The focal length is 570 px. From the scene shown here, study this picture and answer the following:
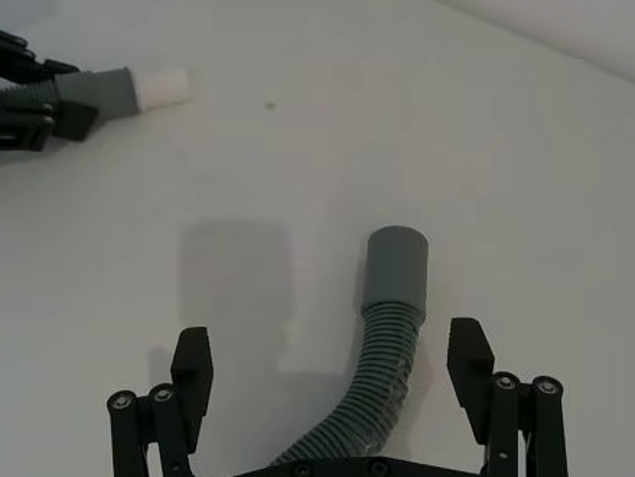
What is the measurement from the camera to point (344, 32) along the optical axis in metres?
0.35

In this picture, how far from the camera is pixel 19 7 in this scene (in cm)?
33.3

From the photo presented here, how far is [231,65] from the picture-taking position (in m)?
0.33

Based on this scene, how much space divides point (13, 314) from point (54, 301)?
16 millimetres

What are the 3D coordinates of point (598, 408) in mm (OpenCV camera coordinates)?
(115, 69, 234)

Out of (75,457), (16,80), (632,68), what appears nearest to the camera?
(75,457)

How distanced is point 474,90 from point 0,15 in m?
0.29

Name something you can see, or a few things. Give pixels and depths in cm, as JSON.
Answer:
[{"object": "open cuff", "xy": [396, 258], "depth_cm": 24.3}]

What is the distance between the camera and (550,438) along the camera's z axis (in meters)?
0.13

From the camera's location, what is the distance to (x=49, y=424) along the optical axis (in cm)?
20.6

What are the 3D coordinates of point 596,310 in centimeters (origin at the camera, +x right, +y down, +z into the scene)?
(12.6, 3.2, 25.8)

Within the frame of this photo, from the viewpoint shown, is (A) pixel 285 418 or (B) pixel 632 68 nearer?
(A) pixel 285 418

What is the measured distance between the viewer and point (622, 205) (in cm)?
29.5

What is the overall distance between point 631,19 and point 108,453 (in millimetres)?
385

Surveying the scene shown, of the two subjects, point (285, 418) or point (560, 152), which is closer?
point (285, 418)

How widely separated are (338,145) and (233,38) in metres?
0.10

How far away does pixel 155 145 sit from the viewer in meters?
0.29

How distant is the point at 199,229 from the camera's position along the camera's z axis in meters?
0.26
